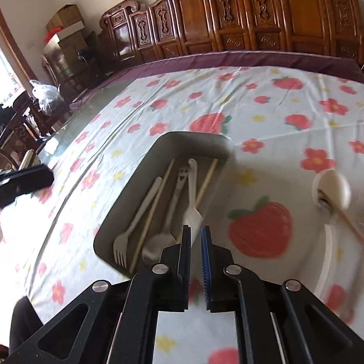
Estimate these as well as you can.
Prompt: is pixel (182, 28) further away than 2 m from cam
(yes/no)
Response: No.

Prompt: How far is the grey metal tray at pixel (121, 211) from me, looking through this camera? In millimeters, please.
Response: Roughly 247 mm.

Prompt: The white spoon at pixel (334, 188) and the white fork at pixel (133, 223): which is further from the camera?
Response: The white fork is the farther one.

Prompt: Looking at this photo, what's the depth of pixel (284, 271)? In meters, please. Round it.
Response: Approximately 0.17 m.

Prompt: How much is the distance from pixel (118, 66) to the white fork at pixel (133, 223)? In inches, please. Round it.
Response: Roughly 70 in in a straight line.

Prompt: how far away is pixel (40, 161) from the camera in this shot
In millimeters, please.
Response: Somewhere near 582 mm.

